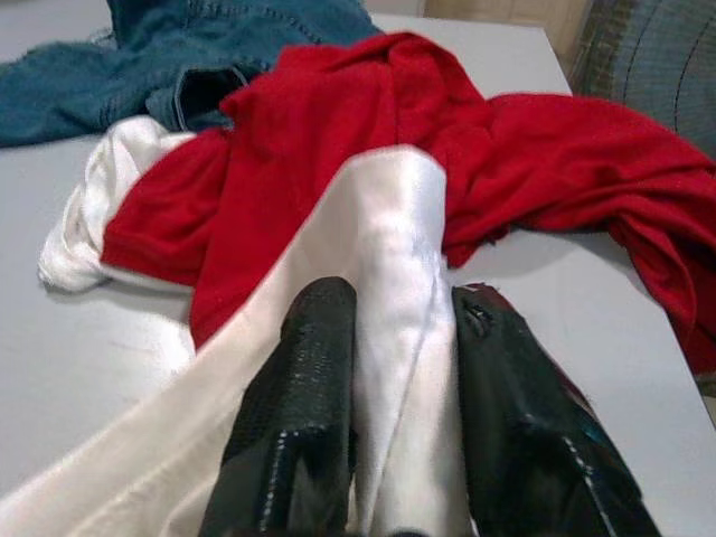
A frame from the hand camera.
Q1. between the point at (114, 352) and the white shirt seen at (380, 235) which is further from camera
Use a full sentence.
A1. In this photo, of the point at (114, 352) and the white shirt seen at (380, 235), the more distant one is the point at (114, 352).

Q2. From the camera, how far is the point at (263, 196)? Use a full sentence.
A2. The camera sees the point at (263, 196) at a depth of 20.7 centimetres.

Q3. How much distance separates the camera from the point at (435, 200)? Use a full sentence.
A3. Relative to the camera, the point at (435, 200) sits at a depth of 10.3 centimetres.

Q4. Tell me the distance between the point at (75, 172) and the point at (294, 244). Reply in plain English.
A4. Straight-line distance, the point at (75, 172) to the point at (294, 244): 24.1 centimetres.

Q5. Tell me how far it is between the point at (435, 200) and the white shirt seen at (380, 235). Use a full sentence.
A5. The direct distance between the point at (435, 200) and the white shirt seen at (380, 235) works out to 2.0 centimetres.

